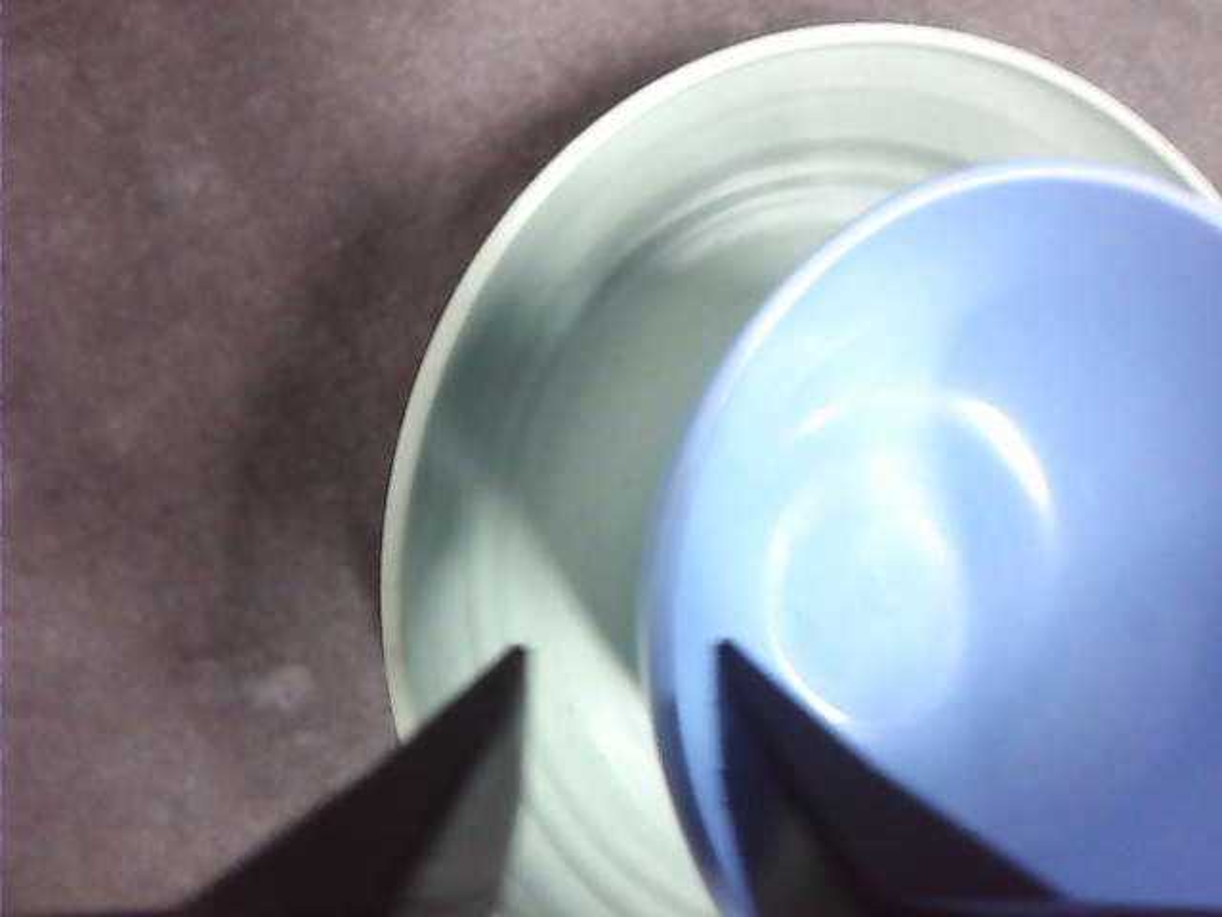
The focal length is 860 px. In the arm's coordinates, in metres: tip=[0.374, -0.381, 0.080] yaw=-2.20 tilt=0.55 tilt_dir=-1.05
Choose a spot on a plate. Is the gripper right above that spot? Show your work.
Plate: at (587, 325)
Where the gripper would land: (632, 668)
Error right in the image ≈ -0.001 m
Error up in the image ≈ 0.060 m
Image right, in the arm's axes = (cos(yaw), sin(yaw)) = (cos(-2.20), sin(-2.20)) = (-0.589, -0.808)
Image up, in the arm's axes = (-sin(yaw), cos(yaw)) = (0.808, -0.589)
Move = error right × image right + error up × image up = -0.001 × (-0.589, -0.808) + 0.060 × (0.808, -0.589) = (0.049, -0.035) m
New position = tip + move = (0.374, -0.381) + (0.049, -0.035) = (0.423, -0.416) m
Distance to move = √(0.049² + (-0.035)²) = 0.060 m
Lined up (within 0.02 m)? 0.060 ≥ 0.02, so no
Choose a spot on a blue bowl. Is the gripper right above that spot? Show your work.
Blue bowl: at (944, 495)
Where the gripper would land: (632, 668)
Error right in the image ≈ 0.075 m
Error up in the image ≈ 0.030 m
Image right, in the arm's axes = (cos(yaw), sin(yaw)) = (cos(-2.20), sin(-2.20)) = (-0.589, -0.808)
Image up, in the arm's axes = (-sin(yaw), cos(yaw)) = (0.808, -0.589)
Move = error right × image right + error up × image up = 0.075 × (-0.589, -0.808) + 0.030 × (0.808, -0.589) = (-0.020, -0.078) m
New position = tip + move = (0.374, -0.381) + (-0.020, -0.078) = (0.354, -0.459) m
Distance to move = √((-0.020)² + (-0.078)²) = 0.081 m
Lined up (within 0.02 m)? 0.081 ≥ 0.02, so no
